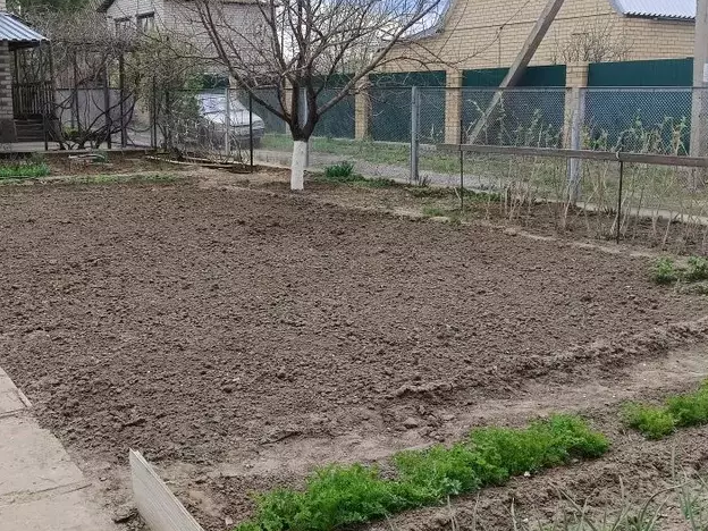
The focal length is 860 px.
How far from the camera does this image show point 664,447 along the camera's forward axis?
12.5 feet

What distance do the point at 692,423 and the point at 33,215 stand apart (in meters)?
8.37

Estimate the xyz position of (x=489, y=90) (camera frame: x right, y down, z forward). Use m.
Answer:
(2.08, -2.70, 13.23)

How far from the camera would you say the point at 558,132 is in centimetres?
1207

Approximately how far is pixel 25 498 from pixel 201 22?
9.85 meters

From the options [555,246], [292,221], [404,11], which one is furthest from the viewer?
[404,11]

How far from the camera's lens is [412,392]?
4.38 meters

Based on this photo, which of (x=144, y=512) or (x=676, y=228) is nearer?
(x=144, y=512)

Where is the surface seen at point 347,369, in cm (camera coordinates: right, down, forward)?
(-4, 57, 476)

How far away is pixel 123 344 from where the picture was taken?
5.17 m

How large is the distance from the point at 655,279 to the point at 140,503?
5.09 meters

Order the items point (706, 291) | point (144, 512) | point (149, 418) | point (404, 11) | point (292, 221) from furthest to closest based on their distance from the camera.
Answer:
point (404, 11), point (292, 221), point (706, 291), point (149, 418), point (144, 512)

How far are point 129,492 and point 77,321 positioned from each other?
8.25 feet

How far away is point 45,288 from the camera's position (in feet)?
21.5

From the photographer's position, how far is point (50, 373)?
4673 mm

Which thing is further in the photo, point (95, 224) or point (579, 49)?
point (579, 49)

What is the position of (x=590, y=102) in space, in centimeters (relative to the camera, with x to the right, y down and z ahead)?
(361, -250, 1322)

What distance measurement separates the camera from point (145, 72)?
18.1m

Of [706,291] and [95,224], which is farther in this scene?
[95,224]

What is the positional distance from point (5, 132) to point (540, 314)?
55.7 feet

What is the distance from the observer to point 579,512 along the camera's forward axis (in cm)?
304

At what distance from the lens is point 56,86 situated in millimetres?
20296

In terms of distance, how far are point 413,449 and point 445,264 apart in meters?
3.96
